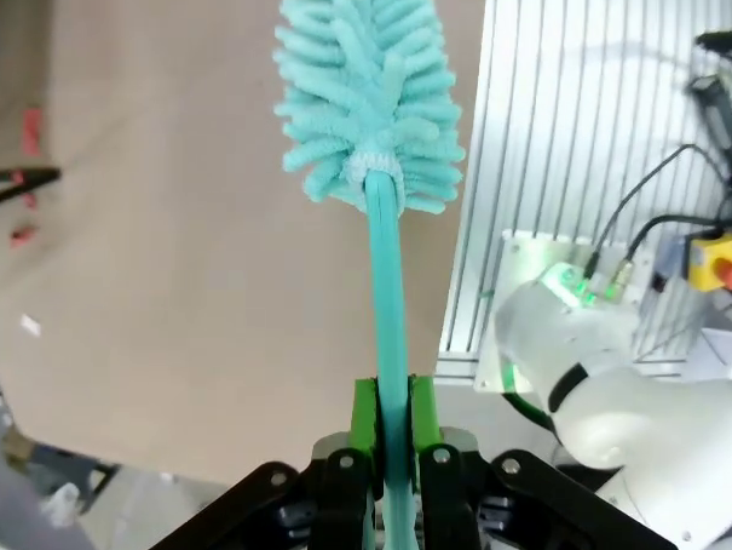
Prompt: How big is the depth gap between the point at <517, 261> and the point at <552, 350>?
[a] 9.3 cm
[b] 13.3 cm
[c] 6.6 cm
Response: a

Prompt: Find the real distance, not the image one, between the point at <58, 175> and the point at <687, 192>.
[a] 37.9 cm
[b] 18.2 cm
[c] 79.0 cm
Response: c

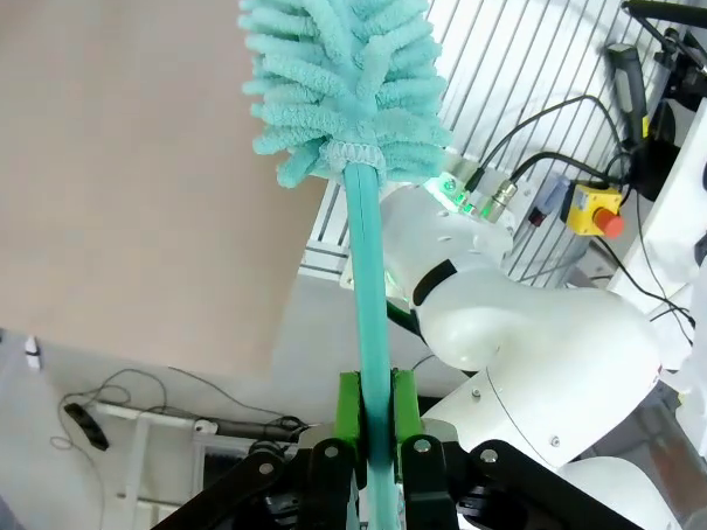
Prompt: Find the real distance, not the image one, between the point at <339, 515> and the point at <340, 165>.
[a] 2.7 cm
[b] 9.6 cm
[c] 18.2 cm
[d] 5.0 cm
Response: b

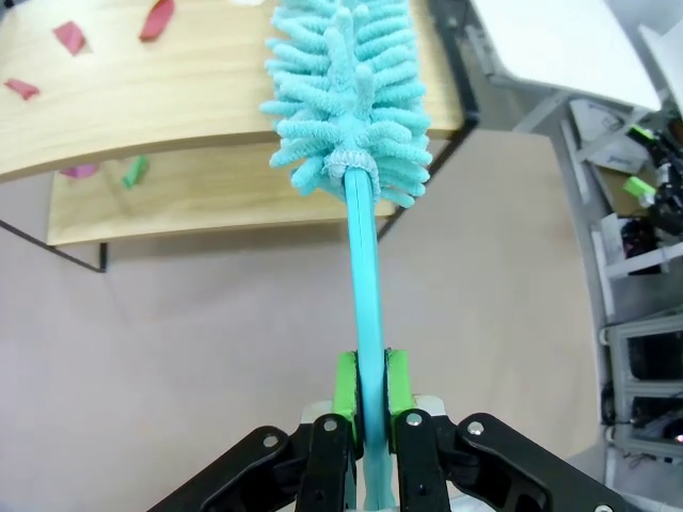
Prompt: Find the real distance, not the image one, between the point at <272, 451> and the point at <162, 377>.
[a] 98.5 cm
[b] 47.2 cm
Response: b

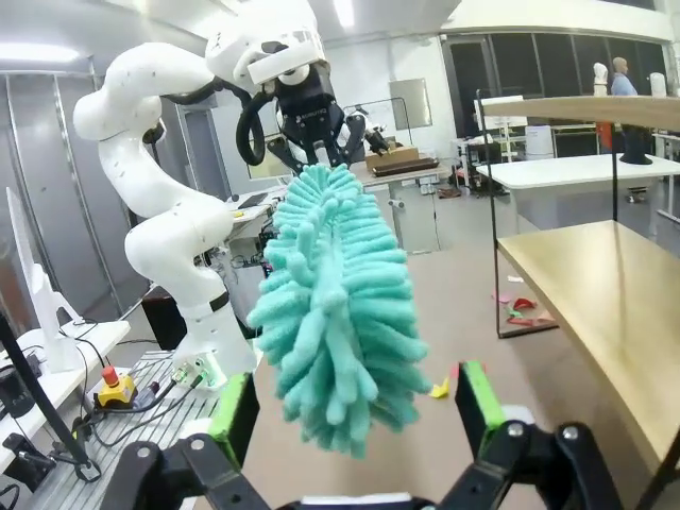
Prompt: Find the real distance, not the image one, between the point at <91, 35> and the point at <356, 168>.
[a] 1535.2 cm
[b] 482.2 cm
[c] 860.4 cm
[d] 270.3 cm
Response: d

